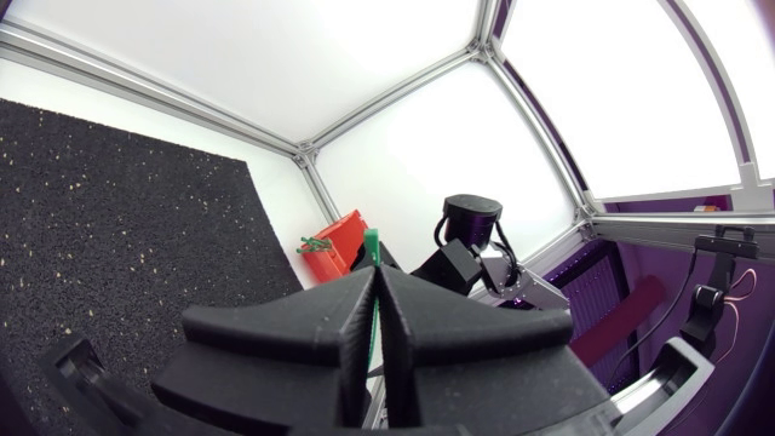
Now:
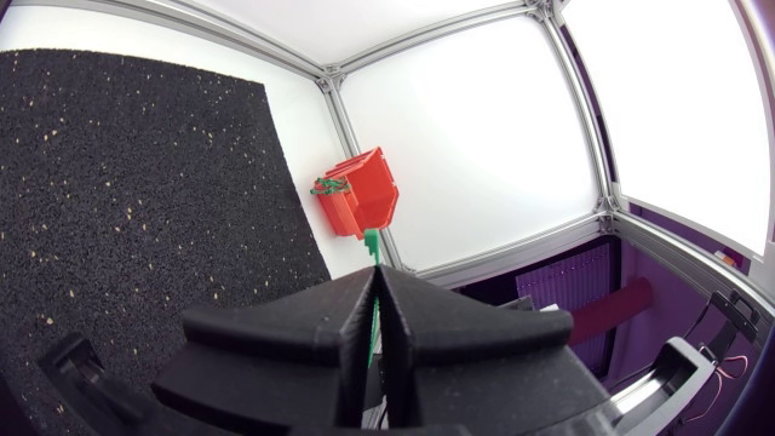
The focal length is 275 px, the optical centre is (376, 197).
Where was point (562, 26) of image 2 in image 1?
[504, 61]
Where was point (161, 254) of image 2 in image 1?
[170, 294]
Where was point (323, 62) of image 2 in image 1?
[297, 139]
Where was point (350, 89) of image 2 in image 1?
[324, 161]
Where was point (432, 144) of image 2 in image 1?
[406, 200]
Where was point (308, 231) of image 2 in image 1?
[299, 288]
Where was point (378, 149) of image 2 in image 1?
[356, 211]
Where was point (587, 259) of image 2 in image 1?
[590, 278]
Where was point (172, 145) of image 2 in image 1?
[175, 209]
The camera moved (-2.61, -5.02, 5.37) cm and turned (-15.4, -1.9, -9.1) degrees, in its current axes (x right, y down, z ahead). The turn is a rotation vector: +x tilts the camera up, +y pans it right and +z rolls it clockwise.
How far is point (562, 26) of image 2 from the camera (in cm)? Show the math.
Same point in image 1: (504, 61)
Lens distortion: too large to triangulate
Depth by eye ≈ 58.4 cm
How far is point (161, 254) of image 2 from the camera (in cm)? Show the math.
Same point in image 1: (170, 294)
Lens distortion: too large to triangulate
Depth by eye ≈ 20.6 cm
